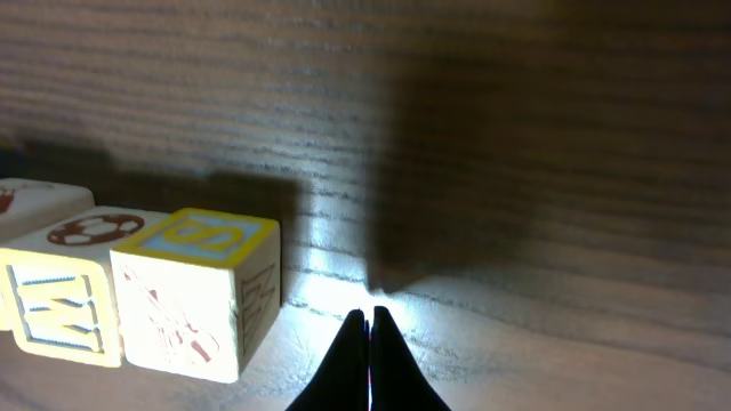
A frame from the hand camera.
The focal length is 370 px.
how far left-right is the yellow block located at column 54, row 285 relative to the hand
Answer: Maybe 74 mm to the left.
